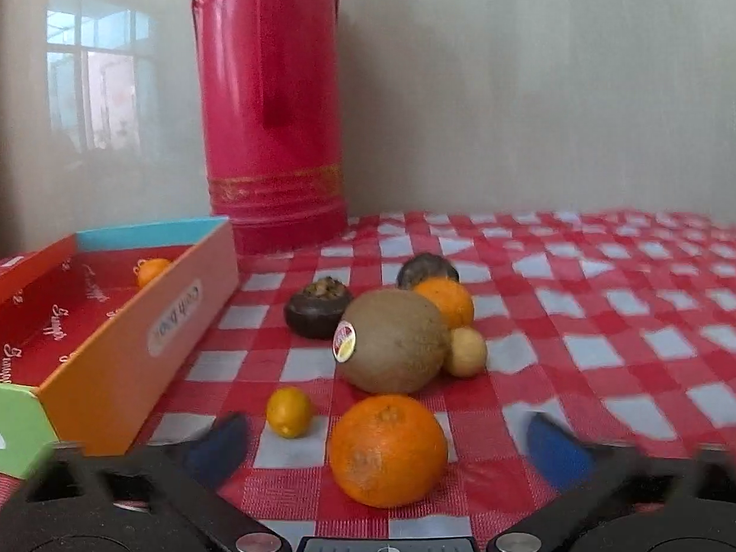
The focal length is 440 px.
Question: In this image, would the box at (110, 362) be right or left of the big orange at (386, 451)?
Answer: Left.

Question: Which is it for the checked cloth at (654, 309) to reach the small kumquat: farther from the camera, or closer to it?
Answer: Closer.

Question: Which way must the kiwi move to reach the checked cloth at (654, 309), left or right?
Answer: Right.

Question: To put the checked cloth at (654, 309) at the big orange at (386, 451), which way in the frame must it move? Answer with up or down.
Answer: Down.

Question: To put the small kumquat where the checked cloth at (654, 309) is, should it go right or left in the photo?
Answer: Right.

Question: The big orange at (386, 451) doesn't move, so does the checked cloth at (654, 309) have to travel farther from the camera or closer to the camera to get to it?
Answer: Closer.

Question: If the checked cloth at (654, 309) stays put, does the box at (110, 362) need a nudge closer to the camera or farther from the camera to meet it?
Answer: Farther.

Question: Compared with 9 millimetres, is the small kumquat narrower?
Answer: Nope.

